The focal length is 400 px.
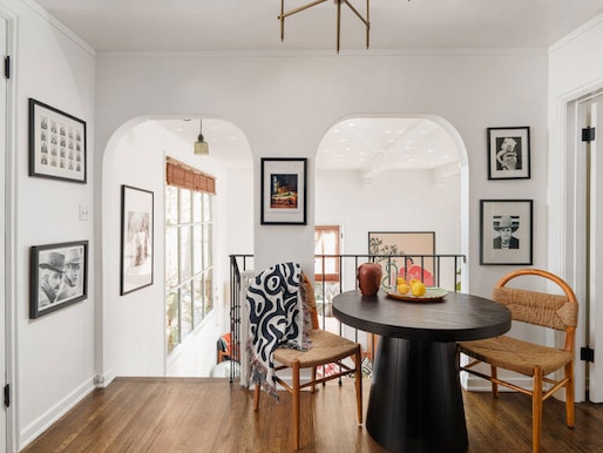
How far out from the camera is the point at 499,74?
9.37 feet

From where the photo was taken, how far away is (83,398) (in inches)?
107

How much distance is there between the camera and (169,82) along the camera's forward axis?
287cm

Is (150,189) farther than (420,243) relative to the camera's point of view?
No

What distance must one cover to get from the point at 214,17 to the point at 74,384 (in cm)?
254

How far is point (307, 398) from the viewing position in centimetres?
274

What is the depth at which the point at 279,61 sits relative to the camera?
9.38 feet

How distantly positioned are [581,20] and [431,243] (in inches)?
242

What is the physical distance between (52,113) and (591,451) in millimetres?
3584

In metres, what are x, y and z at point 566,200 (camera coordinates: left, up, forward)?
(-1.79, 0.18, 2.70)

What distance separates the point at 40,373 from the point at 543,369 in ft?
9.09

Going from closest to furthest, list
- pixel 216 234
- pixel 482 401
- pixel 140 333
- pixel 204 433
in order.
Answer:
1. pixel 204 433
2. pixel 482 401
3. pixel 140 333
4. pixel 216 234

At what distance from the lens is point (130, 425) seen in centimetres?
238

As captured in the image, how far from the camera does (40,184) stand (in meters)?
2.28

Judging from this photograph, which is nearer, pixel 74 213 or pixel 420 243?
pixel 74 213

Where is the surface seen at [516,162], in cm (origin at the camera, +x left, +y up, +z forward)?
(-154, 46, 285)

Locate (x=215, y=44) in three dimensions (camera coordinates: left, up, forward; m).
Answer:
(0.60, 1.28, 2.73)

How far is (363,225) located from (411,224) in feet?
3.27

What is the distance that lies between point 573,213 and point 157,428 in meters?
2.99

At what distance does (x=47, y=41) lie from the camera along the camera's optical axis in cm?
233

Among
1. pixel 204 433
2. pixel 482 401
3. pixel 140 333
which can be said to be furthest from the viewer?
pixel 140 333

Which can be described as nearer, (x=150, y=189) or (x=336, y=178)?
(x=150, y=189)

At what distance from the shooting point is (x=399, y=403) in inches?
82.3
